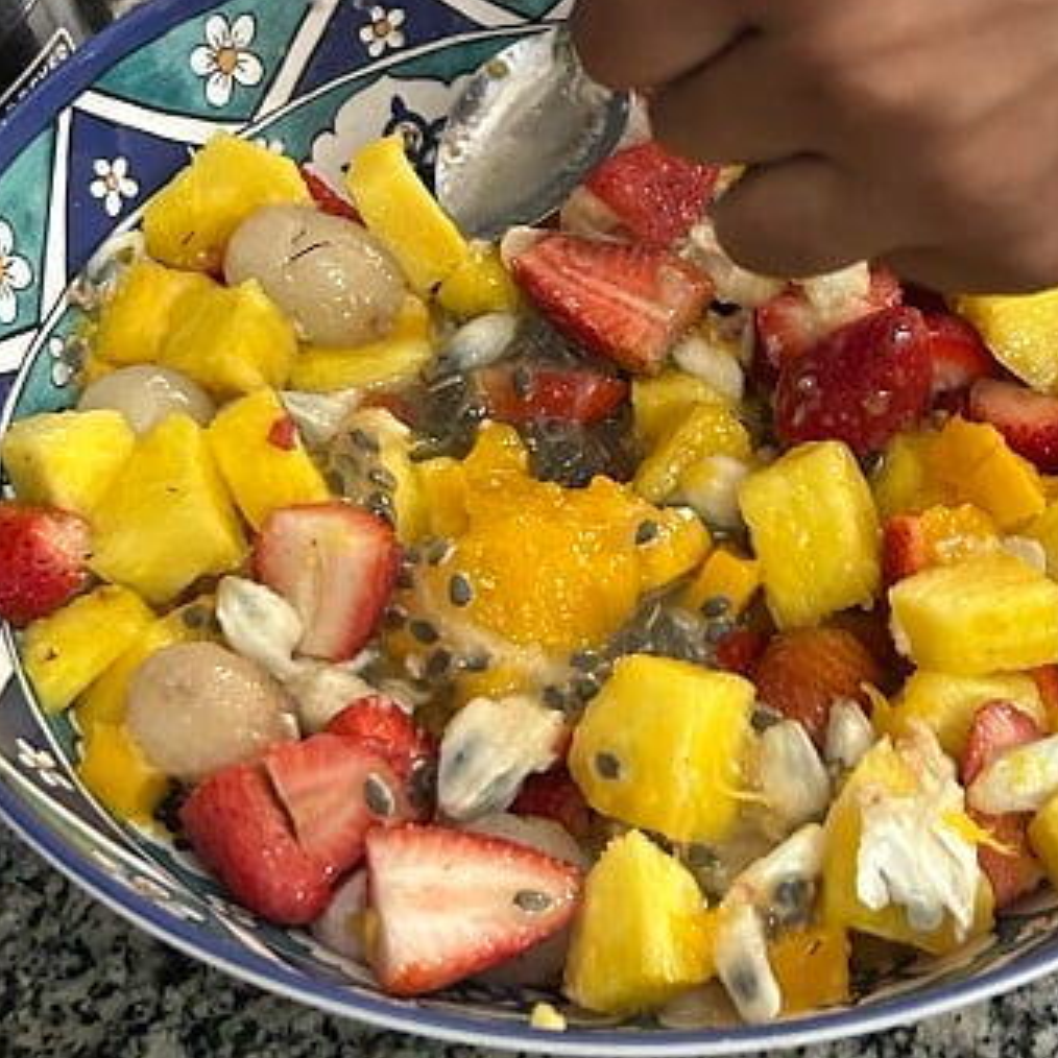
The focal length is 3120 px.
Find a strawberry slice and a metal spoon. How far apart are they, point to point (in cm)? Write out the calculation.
Strawberry slice: at (458, 903), depth: about 62.1 cm
Metal spoon: at (543, 70), depth: about 76.3 cm
Difference across the image: about 17.5 cm
Depth difference = 76.3 - 62.1 = 14.2 cm
Distance = sqrt(difference across the image^2 + depth difference^2) = sqrt(17.5^2 + 14.2^2) = 22.5 cm
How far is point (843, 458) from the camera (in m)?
0.682
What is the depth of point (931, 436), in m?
0.699
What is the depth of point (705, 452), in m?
0.701
